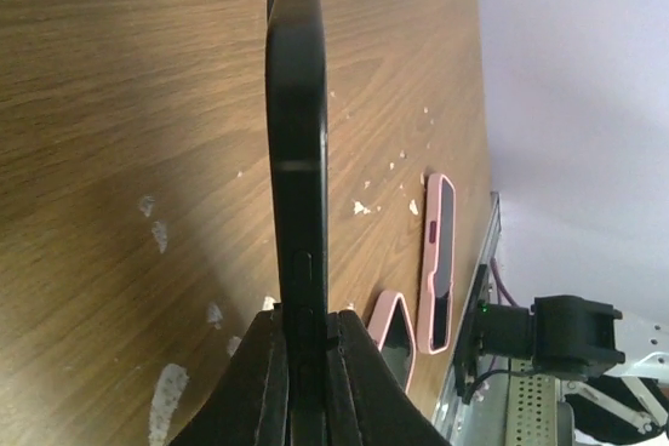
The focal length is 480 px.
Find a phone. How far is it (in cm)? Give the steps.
Location: (435, 301)
Endpoints: (432, 353), (442, 174)
Span in pixels = sqrt((442 - 432)^2 + (353 - 174)^2) = 179 px
Actual span: about 14.9 cm
Depth = focal length * actual span / span in pixels = 480 * 14.9 / 179 = 40.0 cm
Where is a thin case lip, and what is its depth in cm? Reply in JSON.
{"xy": [435, 179], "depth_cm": 40.9}
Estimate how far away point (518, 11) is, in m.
0.695
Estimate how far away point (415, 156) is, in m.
0.386
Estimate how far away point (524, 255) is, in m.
0.857
